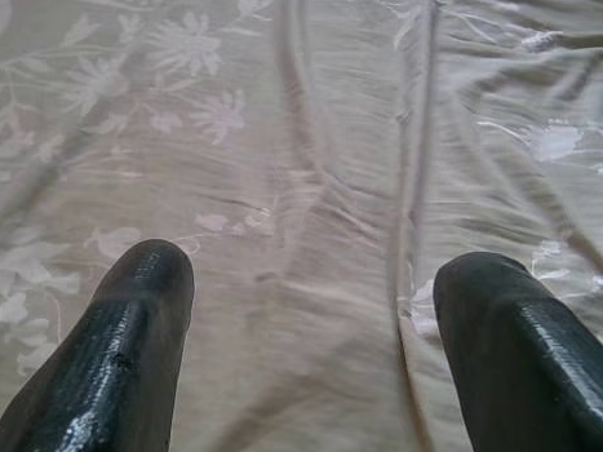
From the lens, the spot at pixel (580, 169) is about 20.4 inches away.
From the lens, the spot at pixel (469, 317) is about 3.5 inches away.
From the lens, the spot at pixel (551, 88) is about 22.9 inches away.
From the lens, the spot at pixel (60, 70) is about 20.7 inches away.
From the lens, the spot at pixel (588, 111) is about 22.4 inches away.
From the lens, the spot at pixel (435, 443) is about 13.7 inches away.
